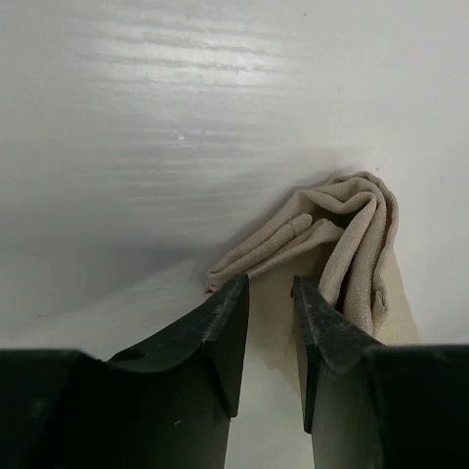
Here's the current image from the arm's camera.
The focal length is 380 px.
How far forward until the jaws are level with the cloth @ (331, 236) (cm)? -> Something like 2.6 centimeters.
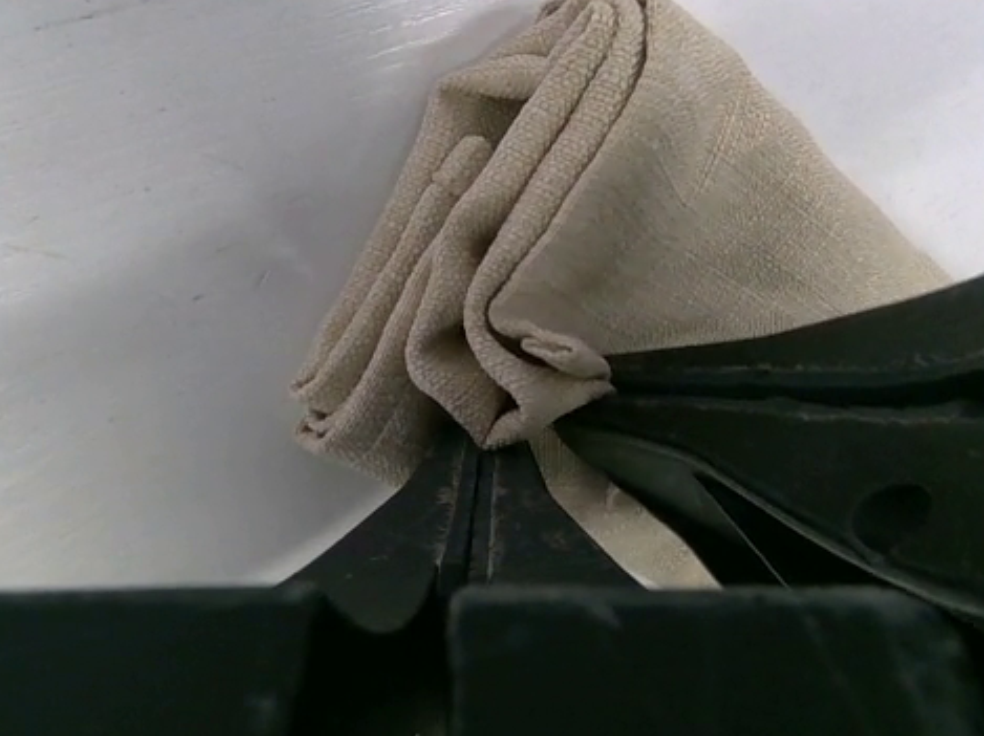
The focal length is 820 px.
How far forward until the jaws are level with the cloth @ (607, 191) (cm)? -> Something like 1.5 centimeters.
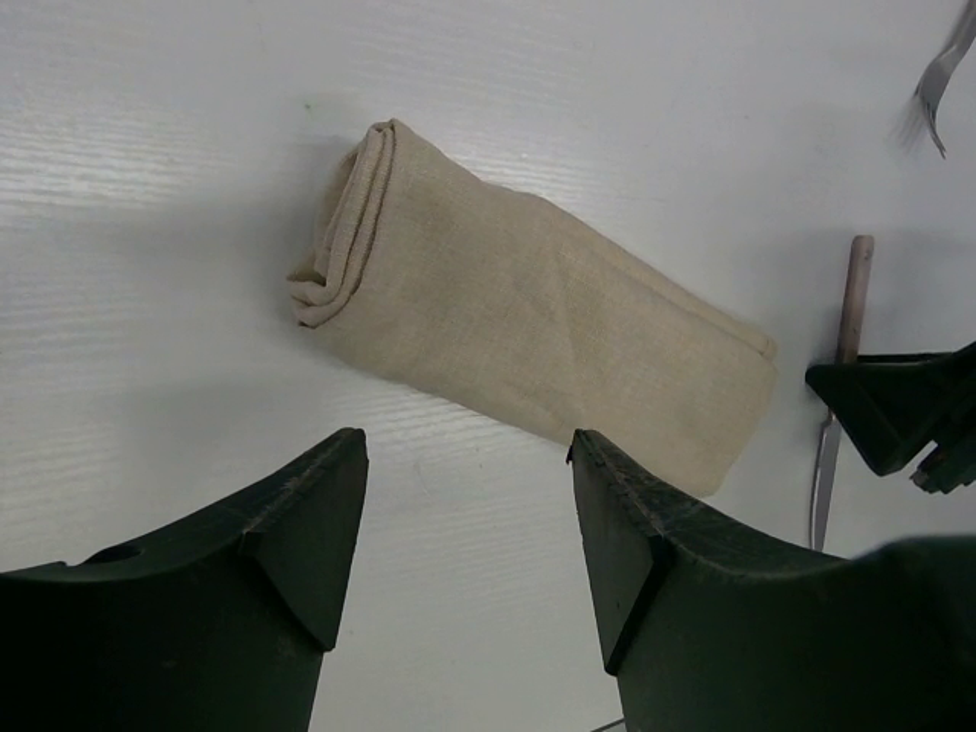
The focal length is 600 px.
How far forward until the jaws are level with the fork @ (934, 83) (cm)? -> Something like 29.2 centimeters.
